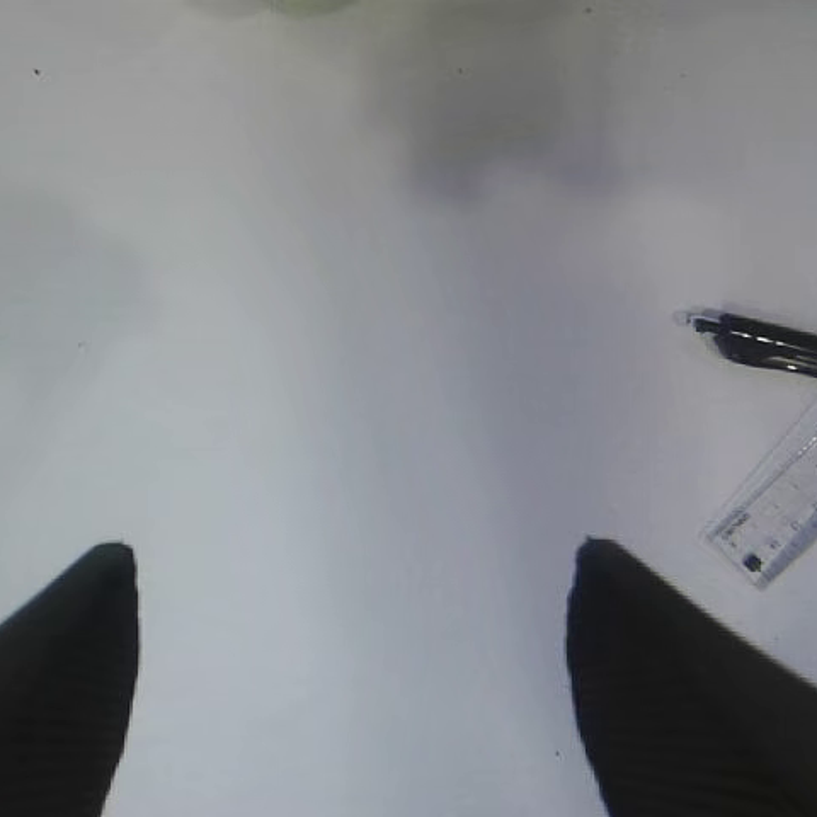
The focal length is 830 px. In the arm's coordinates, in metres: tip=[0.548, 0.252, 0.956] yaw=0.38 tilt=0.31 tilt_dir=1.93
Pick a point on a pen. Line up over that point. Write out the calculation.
Pen: at (780, 346)
Where the gripper would land: (341, 439)
Error right in the picture ≈ 0.152 m
Error up in the picture ≈ 0.036 m
Picture right, in the arm's axes = (cos(yaw), sin(yaw)) = (cos(0.38), sin(0.38)) = (0.929, 0.371)
Picture up, in the arm's axes = (-sin(yaw), cos(yaw)) = (-0.371, 0.929)
Move = error right × picture right + error up × picture up = 0.152 × (0.929, 0.371) + 0.036 × (-0.371, 0.929) = (0.128, 0.090) m
Goal = tip + move = (0.548, 0.252) + (0.128, 0.090) = (0.676, 0.342) m
Length of the move = √(0.128² + 0.090²) = 0.156 m
Lined up to begin with (within 0.02 m)? 0.156 ≥ 0.02, so no
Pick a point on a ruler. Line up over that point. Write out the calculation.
Ruler: at (812, 494)
Where the gripper would land: (341, 439)
Error right in the picture ≈ 0.169 m
Error up in the picture ≈ -0.017 m
Picture right, in the arm's axes = (cos(yaw), sin(yaw)) = (cos(0.38), sin(0.38)) = (0.929, 0.371)
Picture up, in the arm's axes = (-sin(yaw), cos(yaw)) = (-0.371, 0.929)
Move = error right × picture right + error up × picture up = 0.169 × (0.929, 0.371) + (-0.017) × (-0.371, 0.929) = (0.163, 0.047) m
Goal = tip + move = (0.548, 0.252) + (0.163, 0.047) = (0.711, 0.299) m
Length of the move = √(0.163² + 0.047²) = 0.170 m
Lined up to begin with (within 0.02 m)? 0.170 ≥ 0.02, so no
